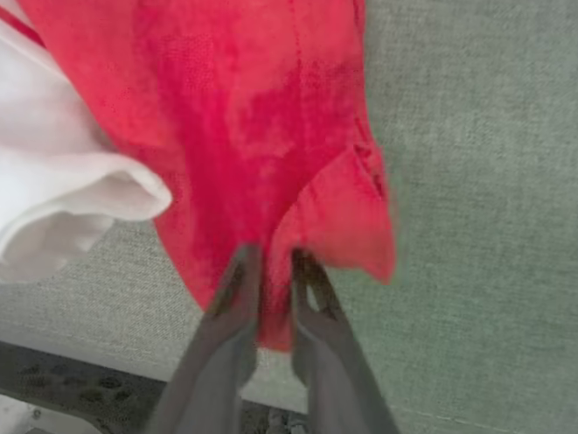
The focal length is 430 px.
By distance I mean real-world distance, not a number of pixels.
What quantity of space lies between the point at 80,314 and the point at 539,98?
0.180 m

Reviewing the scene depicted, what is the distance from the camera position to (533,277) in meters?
0.141

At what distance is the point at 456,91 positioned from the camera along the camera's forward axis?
12.8 centimetres

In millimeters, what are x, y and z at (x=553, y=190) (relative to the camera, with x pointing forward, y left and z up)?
(133, -79, 8)

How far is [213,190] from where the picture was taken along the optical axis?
123mm

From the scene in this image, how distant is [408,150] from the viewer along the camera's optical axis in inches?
5.30

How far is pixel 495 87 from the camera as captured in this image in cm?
12.6

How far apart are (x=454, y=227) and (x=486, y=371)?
51 millimetres

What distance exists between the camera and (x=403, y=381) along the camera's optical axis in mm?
157

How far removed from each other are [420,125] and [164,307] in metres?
0.113

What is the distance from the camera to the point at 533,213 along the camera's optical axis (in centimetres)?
13.6

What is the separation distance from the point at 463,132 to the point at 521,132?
16mm

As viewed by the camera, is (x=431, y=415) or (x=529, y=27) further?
(x=431, y=415)

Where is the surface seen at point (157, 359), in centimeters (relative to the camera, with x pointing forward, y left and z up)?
(17.4, 5.2, -5.6)

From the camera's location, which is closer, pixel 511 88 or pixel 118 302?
pixel 511 88

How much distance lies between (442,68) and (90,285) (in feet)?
0.488

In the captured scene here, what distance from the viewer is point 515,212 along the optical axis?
136 mm

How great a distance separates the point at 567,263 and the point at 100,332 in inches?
6.65

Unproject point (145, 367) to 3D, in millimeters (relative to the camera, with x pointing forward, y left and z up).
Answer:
(175, 57, -60)

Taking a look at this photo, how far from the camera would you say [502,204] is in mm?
136
